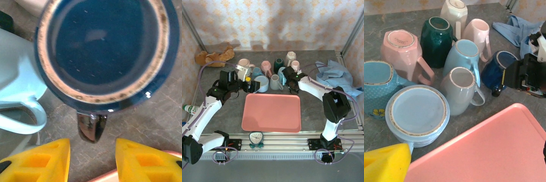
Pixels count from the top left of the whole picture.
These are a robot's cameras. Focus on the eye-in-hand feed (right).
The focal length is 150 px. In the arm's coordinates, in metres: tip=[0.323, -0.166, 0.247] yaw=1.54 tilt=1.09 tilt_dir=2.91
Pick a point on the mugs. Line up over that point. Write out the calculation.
Mugs: pixel (461, 89)
Spot straight below the gripper: (432, 177)
Gap right in the picture: about 0.019 m
Gap up in the picture: about 0.136 m
Picture right, in the arm's axes = (cos(yaw), sin(yaw)) = (cos(1.54), sin(1.54)) = (0.031, 1.000)
Picture up, in the arm's axes = (-sin(yaw), cos(yaw)) = (-1.000, 0.031)
Move = gap right * picture right + gap up * picture up = 0.019 * (0.031, 1.000) + 0.136 * (-1.000, 0.031) = (-0.135, 0.023) m
Goal = tip + move = (0.323, -0.166) + (-0.135, 0.023) = (0.188, -0.143) m
Length of the move = sqrt((-0.135)^2 + 0.023^2) = 0.137 m
Lined up to begin with (within 0.02 m)? 0.137 >= 0.02, so no
